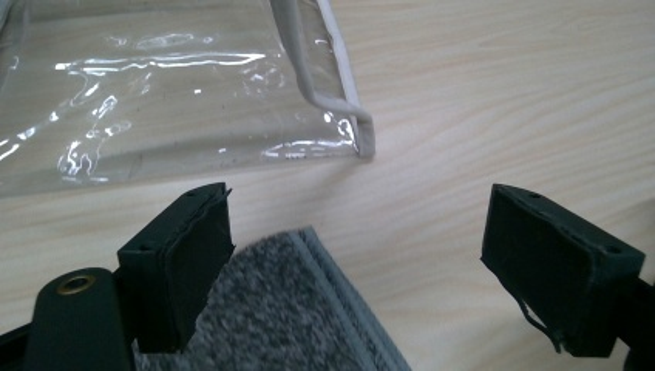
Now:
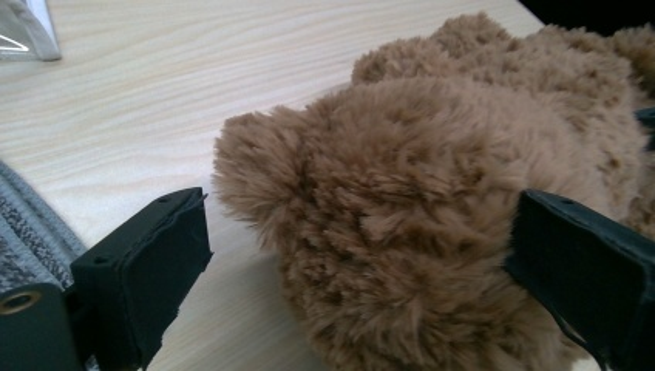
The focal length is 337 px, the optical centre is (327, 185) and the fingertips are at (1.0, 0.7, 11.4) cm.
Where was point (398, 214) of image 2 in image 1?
out of view
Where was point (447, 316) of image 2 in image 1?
out of view
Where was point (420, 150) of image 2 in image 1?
out of view
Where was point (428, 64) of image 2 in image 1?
out of view
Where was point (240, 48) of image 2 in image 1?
[534, 142]
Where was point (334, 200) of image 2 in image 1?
out of view
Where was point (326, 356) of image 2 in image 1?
out of view
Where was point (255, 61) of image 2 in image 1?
[552, 160]
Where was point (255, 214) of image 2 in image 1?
out of view
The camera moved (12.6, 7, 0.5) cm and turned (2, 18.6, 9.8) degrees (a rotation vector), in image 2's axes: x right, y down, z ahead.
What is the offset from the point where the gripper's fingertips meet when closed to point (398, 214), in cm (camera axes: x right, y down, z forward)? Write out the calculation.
Match in image 1: out of view, so can't triangulate
Estimated depth ≈ 9.6 cm
Right of the camera = (x - centre x) × depth / focal length = (398 - 327) × 9.6 / 337 = 2.0 cm
Down from the camera = (y - centre y) × depth / focal length = (214 - 185) × 9.6 / 337 = 0.8 cm
Offset = (right, down, depth) - fingertips = (2.0, 0.8, 9.6) - (1.0, 0.7, 11.4) = (1.0, 0.1, -1.8) cm
Between the fingers? yes
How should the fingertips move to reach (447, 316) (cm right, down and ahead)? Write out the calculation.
Match in image 1: out of view, so can't triangulate
Estimated depth ≈ 9.5 cm
Right of the camera = (x - centre x) × depth / focal length = (447 - 327) × 9.5 / 337 = 3.4 cm
Down from the camera = (y - centre y) × depth / focal length = (316 - 185) × 9.5 / 337 = 3.7 cm
Offset = (right, down, depth) - fingertips = (3.4, 3.7, 9.5) - (1.0, 0.7, 11.4) = (2.4, 3.0, -1.9) cm
Between the fingers? no
